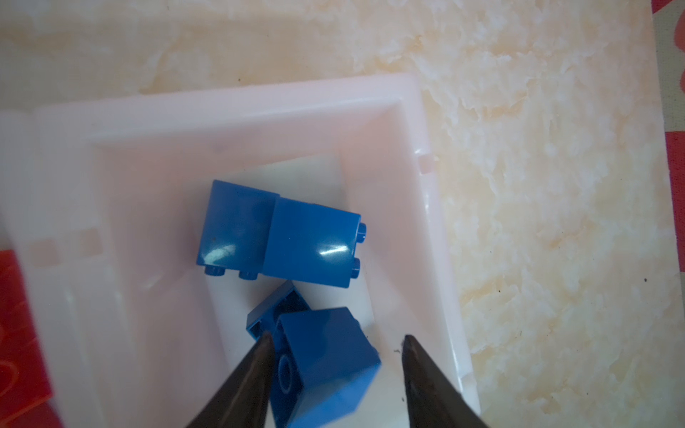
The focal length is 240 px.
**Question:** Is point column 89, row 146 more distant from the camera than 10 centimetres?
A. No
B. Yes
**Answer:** A. No

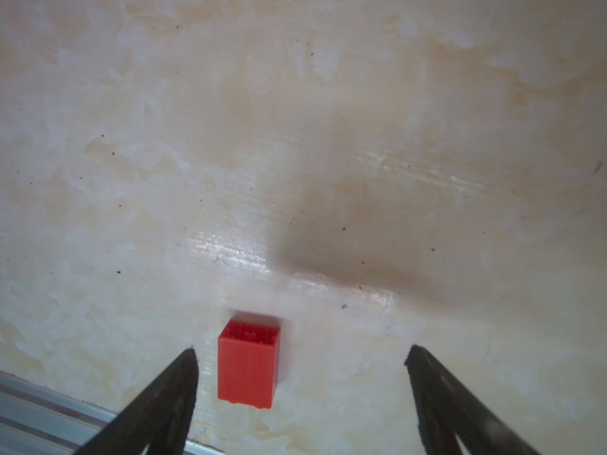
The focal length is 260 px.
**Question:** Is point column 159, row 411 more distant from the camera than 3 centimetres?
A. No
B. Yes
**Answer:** B. Yes

